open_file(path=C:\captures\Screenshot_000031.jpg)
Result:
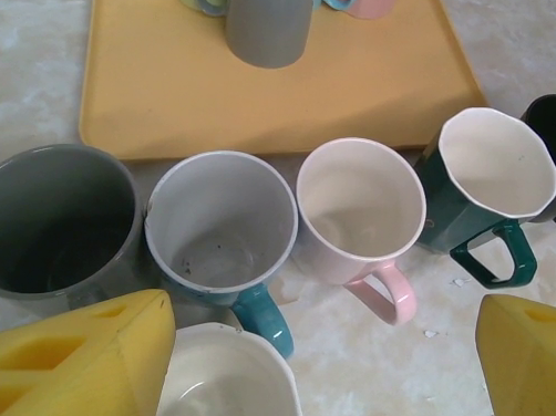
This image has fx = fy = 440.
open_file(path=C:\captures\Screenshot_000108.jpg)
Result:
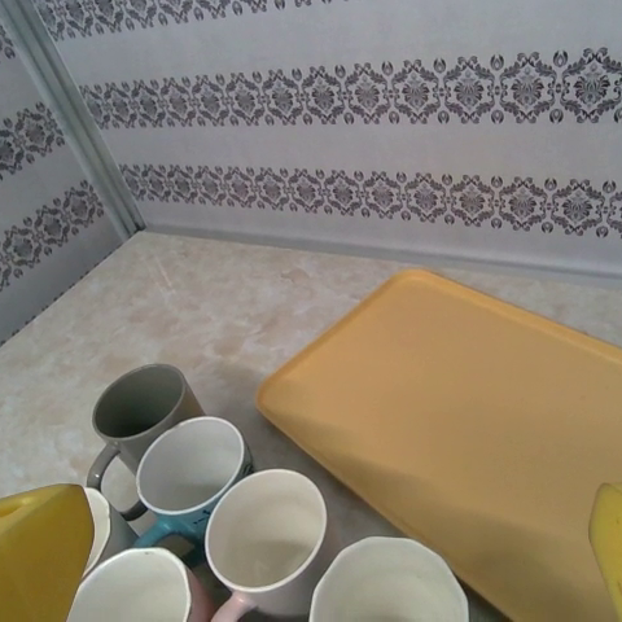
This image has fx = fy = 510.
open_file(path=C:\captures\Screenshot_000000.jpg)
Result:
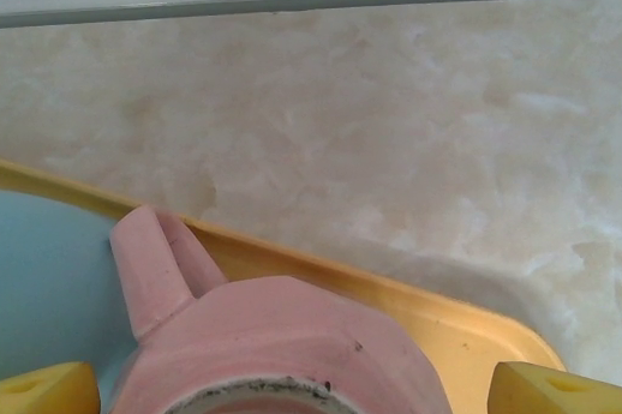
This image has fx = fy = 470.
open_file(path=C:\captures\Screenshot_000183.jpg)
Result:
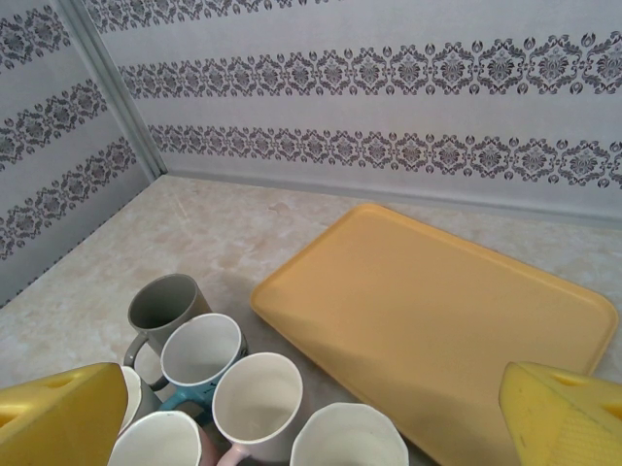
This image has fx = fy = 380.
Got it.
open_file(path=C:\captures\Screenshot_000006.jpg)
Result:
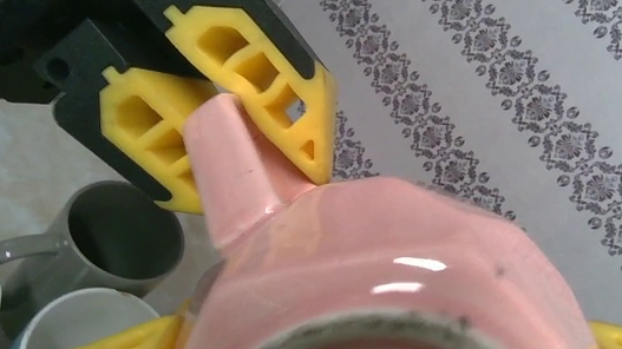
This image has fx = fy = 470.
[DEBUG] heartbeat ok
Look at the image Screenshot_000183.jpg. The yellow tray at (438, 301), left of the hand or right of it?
Right
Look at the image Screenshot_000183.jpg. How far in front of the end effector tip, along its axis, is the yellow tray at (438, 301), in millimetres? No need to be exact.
Approximately 328 mm
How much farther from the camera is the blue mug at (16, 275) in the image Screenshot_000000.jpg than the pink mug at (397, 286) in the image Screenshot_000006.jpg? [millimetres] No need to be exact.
35 mm
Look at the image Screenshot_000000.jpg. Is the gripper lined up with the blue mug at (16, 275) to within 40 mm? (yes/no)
No
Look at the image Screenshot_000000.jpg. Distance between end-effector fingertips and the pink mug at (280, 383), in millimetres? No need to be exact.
Approximately 24 mm
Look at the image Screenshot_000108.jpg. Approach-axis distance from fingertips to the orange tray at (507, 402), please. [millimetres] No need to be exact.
Approximately 326 mm
